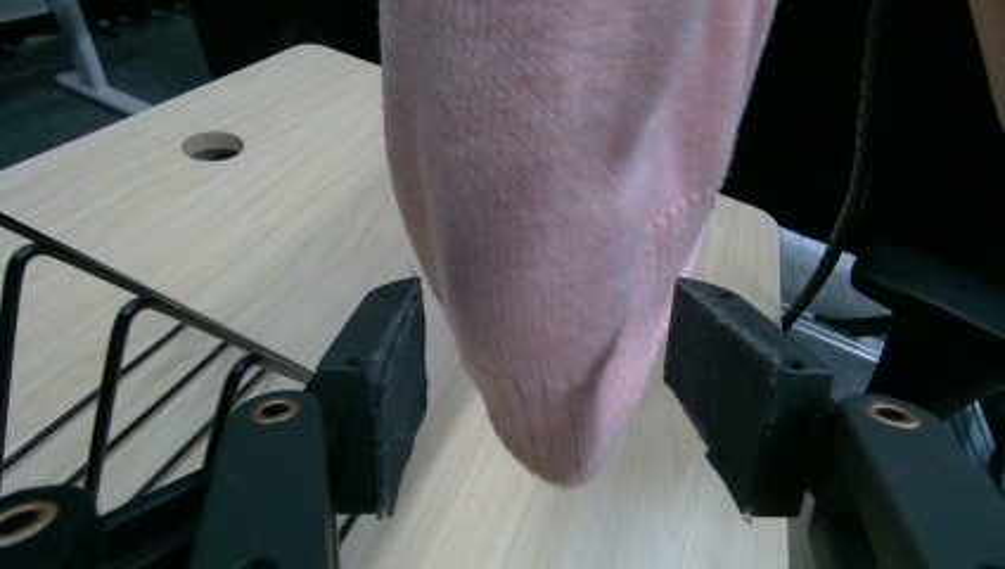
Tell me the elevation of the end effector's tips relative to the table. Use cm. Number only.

19.9

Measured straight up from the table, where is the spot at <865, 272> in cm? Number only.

3.0

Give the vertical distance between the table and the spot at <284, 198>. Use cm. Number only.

0.0

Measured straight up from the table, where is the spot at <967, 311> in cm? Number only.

4.0

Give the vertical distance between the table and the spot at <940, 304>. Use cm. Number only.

3.8

